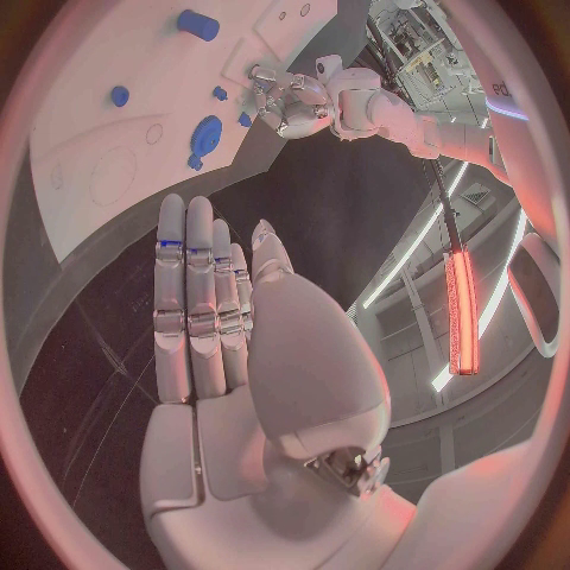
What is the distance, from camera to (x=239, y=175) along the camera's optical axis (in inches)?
19.61

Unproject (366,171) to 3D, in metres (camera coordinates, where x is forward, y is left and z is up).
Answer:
(0.997, -0.659, 0.686)

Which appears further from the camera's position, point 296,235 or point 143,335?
point 296,235

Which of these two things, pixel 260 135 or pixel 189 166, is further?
pixel 260 135

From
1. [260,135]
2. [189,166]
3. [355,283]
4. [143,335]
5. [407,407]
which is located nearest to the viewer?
[189,166]

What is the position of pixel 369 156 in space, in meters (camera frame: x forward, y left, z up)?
(0.944, -0.679, 0.772)

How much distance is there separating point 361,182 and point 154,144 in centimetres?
128.5

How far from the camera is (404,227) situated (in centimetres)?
114.0

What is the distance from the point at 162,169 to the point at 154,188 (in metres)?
0.029

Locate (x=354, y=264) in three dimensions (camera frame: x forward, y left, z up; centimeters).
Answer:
(129.6, -64.9, 14.1)

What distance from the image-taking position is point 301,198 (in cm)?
111.7

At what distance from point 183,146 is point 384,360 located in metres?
3.418

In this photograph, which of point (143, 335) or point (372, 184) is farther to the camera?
point (372, 184)

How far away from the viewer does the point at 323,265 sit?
51.85 inches

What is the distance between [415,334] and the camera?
2.220m

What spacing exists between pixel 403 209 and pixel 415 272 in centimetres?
213.5

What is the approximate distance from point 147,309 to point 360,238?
4.811ft

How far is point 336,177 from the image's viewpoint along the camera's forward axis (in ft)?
3.404

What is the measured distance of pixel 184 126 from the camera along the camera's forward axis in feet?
0.518

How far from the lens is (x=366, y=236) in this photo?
1.197 m

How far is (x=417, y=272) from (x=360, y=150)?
2.674 metres

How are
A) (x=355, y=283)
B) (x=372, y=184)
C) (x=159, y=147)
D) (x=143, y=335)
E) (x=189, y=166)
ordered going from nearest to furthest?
(x=159, y=147) → (x=189, y=166) → (x=143, y=335) → (x=372, y=184) → (x=355, y=283)

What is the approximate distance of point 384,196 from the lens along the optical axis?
1059 millimetres
